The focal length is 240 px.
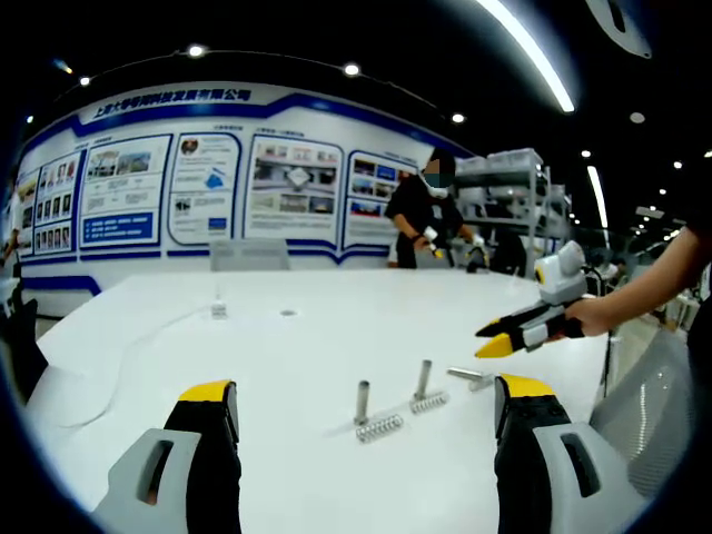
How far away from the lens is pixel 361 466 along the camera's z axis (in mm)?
166

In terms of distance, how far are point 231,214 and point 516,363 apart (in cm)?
224.8

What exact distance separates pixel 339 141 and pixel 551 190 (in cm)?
283.9

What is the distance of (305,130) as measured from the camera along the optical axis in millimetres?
2034

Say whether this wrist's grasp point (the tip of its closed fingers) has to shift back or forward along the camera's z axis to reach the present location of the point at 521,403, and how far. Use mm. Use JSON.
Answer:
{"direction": "back", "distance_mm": 47}

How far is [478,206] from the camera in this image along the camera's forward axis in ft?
7.505

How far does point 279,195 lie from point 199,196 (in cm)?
78.8

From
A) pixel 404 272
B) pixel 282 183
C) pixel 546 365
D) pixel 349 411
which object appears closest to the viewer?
pixel 349 411

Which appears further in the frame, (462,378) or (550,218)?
(550,218)

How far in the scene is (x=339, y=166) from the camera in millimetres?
2288

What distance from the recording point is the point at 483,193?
2.995 m

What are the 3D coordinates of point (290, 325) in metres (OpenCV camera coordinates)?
(-0.156, 0.115, 0.485)

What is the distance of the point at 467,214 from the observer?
253.2 centimetres

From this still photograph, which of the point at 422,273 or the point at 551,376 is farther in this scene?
the point at 422,273

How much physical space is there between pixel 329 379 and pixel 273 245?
1.012m

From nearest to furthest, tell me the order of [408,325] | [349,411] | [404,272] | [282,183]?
[349,411] → [408,325] → [404,272] → [282,183]

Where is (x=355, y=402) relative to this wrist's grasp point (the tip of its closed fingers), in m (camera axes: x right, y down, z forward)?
(-0.013, 0.105, 0.150)

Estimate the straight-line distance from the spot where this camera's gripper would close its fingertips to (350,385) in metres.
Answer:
0.211

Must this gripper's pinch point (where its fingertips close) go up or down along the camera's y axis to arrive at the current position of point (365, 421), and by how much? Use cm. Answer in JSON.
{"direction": "down", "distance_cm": 11.0}

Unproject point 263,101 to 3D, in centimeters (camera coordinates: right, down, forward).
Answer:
(-100.0, -170.6, 174.8)

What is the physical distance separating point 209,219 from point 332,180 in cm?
127.5

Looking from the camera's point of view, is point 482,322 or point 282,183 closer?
point 482,322

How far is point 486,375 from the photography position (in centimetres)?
32.1

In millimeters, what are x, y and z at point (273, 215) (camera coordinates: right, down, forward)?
(-852, -540, 2076)

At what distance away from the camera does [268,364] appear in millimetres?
327

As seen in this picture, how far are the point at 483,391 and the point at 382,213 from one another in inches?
98.65

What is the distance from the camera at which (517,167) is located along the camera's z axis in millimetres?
1881
